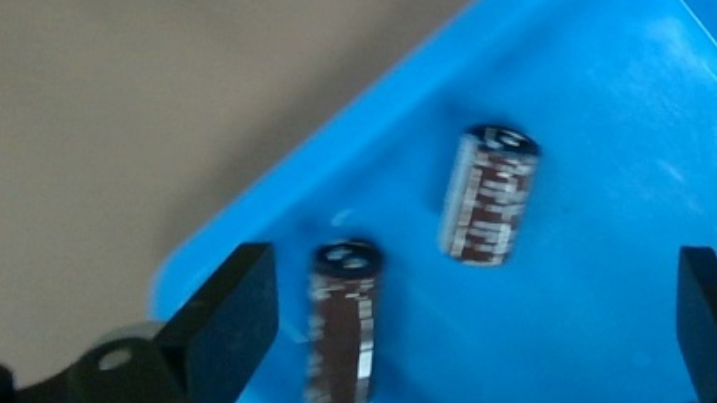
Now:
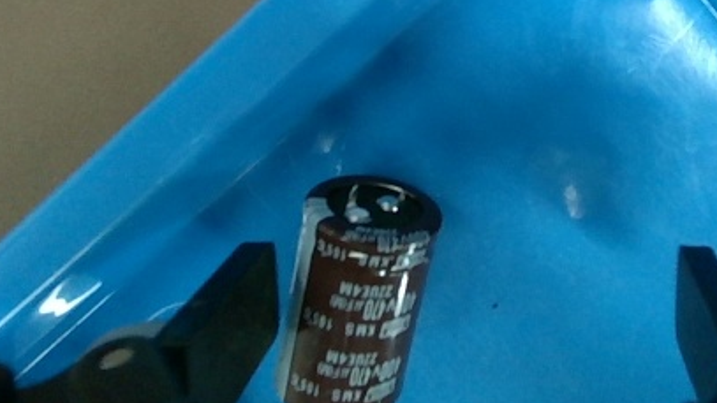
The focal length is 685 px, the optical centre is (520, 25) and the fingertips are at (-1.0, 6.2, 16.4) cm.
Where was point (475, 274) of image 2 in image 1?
[555, 188]
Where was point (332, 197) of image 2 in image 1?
[477, 134]
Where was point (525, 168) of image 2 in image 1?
[589, 124]
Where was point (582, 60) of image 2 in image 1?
[627, 59]
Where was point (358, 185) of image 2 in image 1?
[489, 129]
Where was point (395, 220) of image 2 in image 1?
[514, 148]
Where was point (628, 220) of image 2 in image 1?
[651, 160]
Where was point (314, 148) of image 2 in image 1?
[462, 107]
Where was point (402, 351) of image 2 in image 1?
[517, 226]
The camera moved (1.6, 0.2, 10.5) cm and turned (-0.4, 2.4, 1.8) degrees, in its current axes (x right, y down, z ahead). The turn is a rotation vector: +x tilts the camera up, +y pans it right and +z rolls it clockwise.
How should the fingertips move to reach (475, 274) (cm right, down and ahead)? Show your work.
In image 1: (555, 188)
Lens distortion: small
Without the rotation = (555, 188) rotated by (0.4, -2.4, -1.8) degrees = (531, 182)
Shift in y = 182 - 274 = -92 px
Pixels from centre = 182 - 25 = 157 px
Depth = (focal length * move down - pixels from centre * move ahead) / shift = (685 * 0.2 - 157 * 10.5) / (-92) = (137 - 1648.5) / (-92) = -1511.5 / (-92) = 16.4 cm
Right of the camera = (x - centre x) * depth / focal length = (475 - 520) * 16.4 / 685 = -1.1 cm
Down from the camera = (y - centre y) * depth / focal length = (274 - 25) * 16.4 / 685 = 6.0 cm
Offset = (right, down, depth) - fingertips = (-1.1, 6.0, 16.4) - (-1.0, 6.2, 16.4) = (-0.1, -0.2, 0.0) cm
Between the fingers? yes
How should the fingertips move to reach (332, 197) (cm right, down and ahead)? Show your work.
In image 1: (477, 134)
Lens distortion: small
Without the rotation = (477, 134) rotated by (0.4, -2.4, -1.8) degrees = (452, 131)
Shift in x = 452 - 332 = 120 px
Pixels from centre = 452 - 520 = -68 px
Depth = (focal length * move right - pixels from centre * move ahead) / shift = (685 * 1.6 - (-68) * 10.5) / 120 = (1096 - (-714)) / 120 = 1810 / 120 = 15.1 cm
Right of the camera = (x - centre x) * depth / focal length = (332 - 520) * 15.1 / 685 = -4.1 cm
Down from the camera = (y - centre y) * depth / focal length = (197 - 25) * 15.1 / 685 = 3.8 cm
Offset = (right, down, depth) - fingertips = (-4.1, 3.8, 15.1) - (-1.0, 6.2, 16.4) = (-3.1, -2.4, -1.3) cm
Between the fingers? no
